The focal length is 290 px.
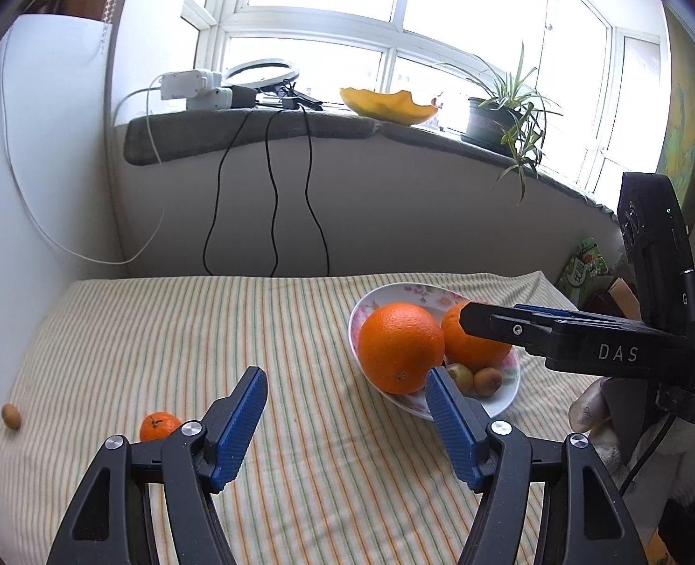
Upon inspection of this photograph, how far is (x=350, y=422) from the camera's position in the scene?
8.27 inches

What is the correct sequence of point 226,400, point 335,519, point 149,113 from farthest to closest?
point 149,113
point 335,519
point 226,400

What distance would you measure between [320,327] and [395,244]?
0.32 m

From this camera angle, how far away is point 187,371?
219 mm

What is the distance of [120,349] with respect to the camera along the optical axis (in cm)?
21.3

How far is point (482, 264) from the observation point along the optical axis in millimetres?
651

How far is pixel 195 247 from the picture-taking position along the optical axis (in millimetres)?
449

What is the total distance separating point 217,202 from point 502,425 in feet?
1.51

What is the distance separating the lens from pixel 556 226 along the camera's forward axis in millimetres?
632

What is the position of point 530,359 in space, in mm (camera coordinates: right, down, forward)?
(226, 93, 293)

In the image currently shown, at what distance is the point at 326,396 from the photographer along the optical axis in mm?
227

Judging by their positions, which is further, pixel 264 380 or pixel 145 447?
pixel 264 380

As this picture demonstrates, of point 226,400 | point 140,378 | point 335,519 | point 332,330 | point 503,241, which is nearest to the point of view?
point 226,400

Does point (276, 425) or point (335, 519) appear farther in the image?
point (276, 425)

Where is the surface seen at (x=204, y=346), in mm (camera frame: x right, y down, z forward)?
(-135, 60, 243)

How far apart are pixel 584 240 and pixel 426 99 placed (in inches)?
34.88

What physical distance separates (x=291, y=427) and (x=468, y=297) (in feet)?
0.97

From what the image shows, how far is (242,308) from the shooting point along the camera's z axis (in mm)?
291

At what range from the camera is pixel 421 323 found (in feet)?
0.61

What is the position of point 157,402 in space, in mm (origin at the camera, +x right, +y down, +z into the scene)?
(-159, 98, 186)

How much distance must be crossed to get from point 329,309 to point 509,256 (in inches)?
22.32

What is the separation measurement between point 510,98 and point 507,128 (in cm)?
11.3

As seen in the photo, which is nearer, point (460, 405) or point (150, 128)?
point (460, 405)
